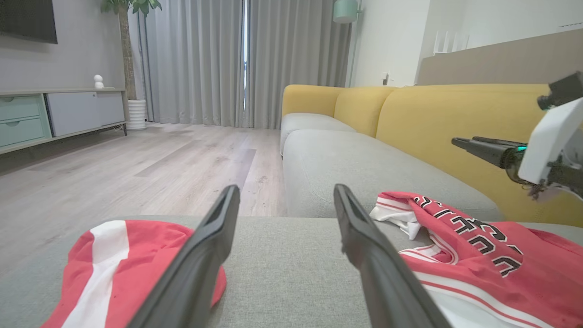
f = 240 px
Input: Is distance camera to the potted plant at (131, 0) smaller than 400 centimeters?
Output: yes
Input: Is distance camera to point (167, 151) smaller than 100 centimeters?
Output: no
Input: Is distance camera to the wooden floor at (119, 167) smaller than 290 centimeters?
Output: yes
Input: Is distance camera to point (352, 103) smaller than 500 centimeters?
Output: yes
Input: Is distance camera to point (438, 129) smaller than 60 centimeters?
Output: no
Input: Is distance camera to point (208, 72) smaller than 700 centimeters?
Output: yes
